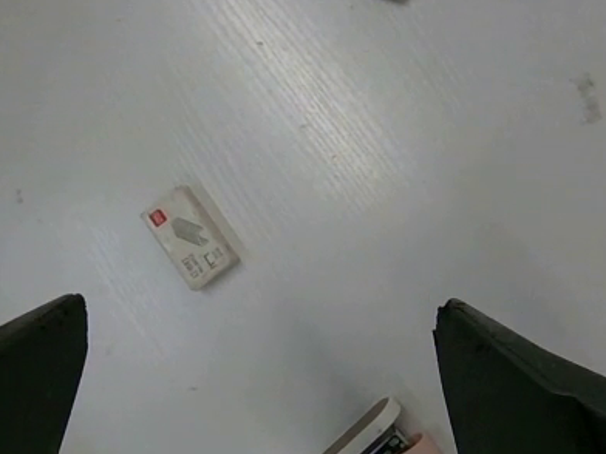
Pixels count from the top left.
Tell me how far into the scene the point at 402,277 sits, measured from the camera. (Unit: centimeters) -> 34.2
Tell me the distance between the camera and the point at 571,287. (Unit: centimeters) -> 32.8
How far away does the point at 19,45 sit from the point where this was shot (centimeters)? -> 37.7
Work out how far the point at 122,371 is from the camera's viewpoint. (Unit: centimeters) -> 37.0
What depth would a depth sensor at the camera report for the point at 350,342 (centimeters)? -> 34.7
How far away does the point at 156,411 sit from the point where this was shot (centimeters)? -> 36.6
How far off is the point at 206,167 from whoever took this picture (centimeters)? -> 35.9
